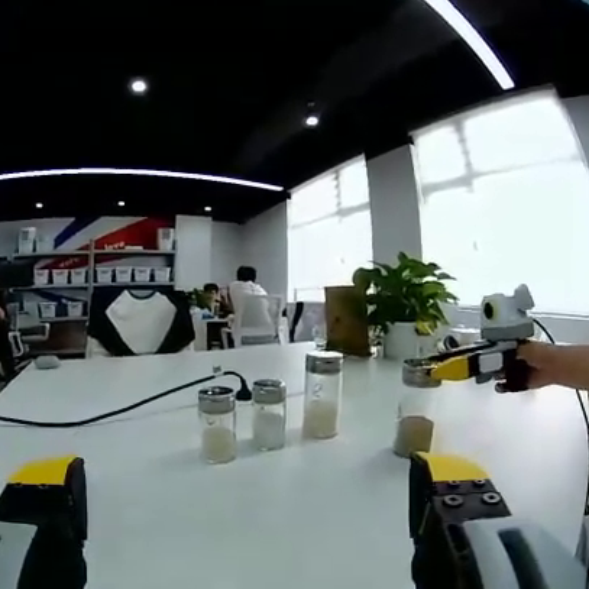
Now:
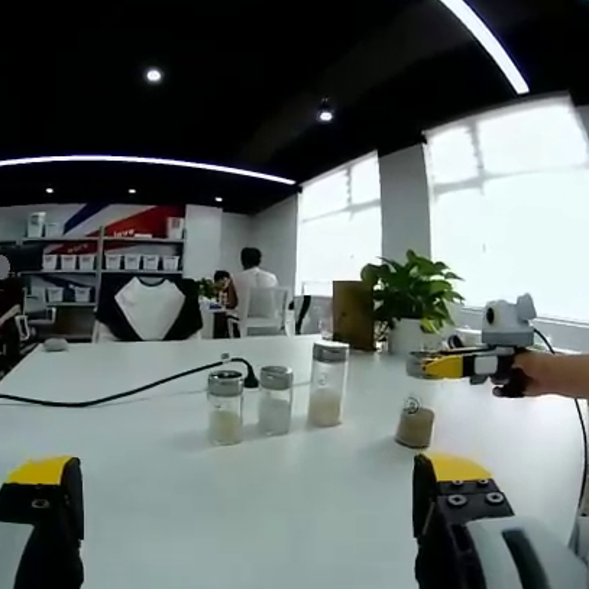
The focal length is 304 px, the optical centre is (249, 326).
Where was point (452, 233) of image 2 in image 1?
[442, 233]
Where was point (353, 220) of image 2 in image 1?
[343, 224]
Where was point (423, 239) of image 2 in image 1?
[413, 240]
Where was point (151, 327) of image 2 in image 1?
[143, 341]
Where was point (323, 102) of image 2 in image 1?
[309, 106]
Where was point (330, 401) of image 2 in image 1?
[326, 412]
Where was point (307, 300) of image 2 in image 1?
[300, 306]
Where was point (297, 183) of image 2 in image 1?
[285, 189]
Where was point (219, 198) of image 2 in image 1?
[208, 208]
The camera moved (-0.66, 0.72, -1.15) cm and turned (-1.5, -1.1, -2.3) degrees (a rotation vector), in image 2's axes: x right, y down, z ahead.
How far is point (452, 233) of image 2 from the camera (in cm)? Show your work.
Match in image 1: (442, 233)
Lens distortion: too large to triangulate
Depth ≈ 218.6 cm
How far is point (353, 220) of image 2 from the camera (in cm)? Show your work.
Match in image 1: (343, 224)
Lens distortion: too large to triangulate
Depth ≈ 342.8 cm
